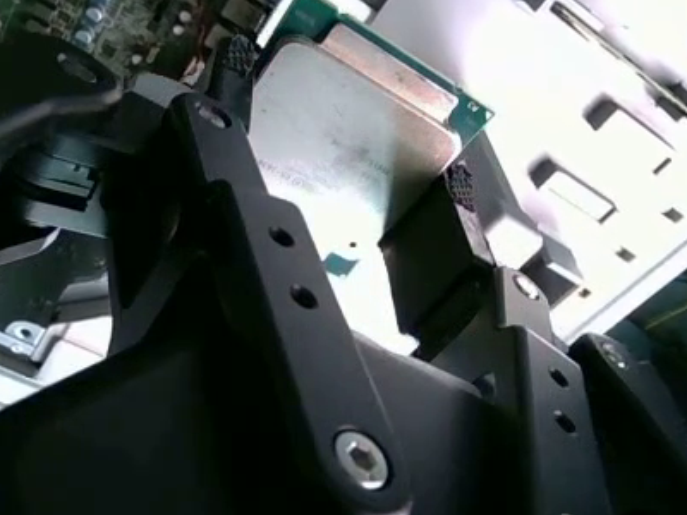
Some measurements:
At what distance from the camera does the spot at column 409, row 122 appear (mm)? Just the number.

149

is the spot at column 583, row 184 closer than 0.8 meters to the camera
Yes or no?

yes

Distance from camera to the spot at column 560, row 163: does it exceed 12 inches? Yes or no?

yes

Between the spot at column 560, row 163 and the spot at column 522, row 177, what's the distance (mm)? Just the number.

24

